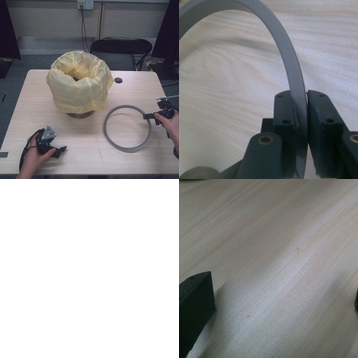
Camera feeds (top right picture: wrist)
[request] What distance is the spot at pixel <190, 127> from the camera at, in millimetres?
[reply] approx. 201 mm
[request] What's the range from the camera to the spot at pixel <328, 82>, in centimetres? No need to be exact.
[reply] approx. 15 cm
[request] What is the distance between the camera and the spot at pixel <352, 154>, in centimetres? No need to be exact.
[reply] approx. 6 cm
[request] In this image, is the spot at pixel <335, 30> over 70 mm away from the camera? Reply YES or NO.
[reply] YES
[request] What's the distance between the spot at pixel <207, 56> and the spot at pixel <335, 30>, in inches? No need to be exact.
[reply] approx. 5 in
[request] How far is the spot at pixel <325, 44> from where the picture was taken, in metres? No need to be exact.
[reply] approx. 0.16 m
